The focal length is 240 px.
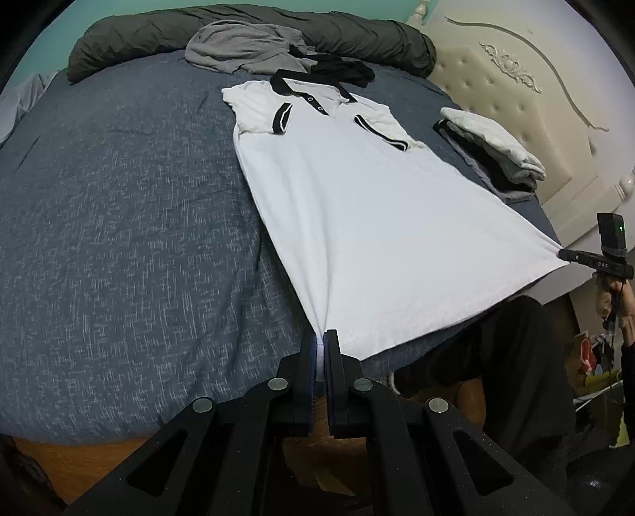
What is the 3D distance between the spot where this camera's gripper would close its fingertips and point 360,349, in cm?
5.3

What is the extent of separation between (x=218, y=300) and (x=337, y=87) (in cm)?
68.5

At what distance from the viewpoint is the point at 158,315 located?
231mm

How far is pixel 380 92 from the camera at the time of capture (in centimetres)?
70.1

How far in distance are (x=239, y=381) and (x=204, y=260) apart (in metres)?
0.147

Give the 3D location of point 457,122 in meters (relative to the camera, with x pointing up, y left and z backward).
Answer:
(0.484, -0.433, -0.583)

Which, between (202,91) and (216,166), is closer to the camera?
(216,166)

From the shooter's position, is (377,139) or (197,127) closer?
(197,127)

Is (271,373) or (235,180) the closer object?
(271,373)

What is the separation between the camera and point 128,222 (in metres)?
0.262

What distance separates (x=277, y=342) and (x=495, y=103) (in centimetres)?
126.7

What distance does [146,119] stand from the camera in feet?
1.137

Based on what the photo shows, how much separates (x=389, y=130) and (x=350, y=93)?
0.203 metres

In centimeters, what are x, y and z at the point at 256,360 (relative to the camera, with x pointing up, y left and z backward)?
(-9.0, 6.7, -24.5)

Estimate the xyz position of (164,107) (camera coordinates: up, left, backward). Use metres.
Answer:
(0.374, 0.346, -0.374)

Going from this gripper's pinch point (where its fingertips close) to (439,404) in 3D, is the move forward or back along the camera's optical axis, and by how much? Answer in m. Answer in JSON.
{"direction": "back", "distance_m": 0.066}

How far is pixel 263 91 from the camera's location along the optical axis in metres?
0.472

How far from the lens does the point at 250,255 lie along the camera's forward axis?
11.64 inches

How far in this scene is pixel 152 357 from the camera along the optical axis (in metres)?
0.210

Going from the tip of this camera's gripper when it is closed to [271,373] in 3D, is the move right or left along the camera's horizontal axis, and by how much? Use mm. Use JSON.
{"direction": "left", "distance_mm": 51}

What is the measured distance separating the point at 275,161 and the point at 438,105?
95.1cm

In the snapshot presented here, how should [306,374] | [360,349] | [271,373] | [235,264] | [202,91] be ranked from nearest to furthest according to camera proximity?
[306,374] → [360,349] → [271,373] → [235,264] → [202,91]

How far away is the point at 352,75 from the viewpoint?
0.656 m

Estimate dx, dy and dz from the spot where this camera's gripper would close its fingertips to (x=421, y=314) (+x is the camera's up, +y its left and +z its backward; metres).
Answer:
(0.000, -0.089, -0.072)

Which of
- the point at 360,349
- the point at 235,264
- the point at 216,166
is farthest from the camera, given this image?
the point at 216,166

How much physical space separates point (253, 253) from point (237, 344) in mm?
112

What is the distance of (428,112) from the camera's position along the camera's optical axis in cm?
73.5
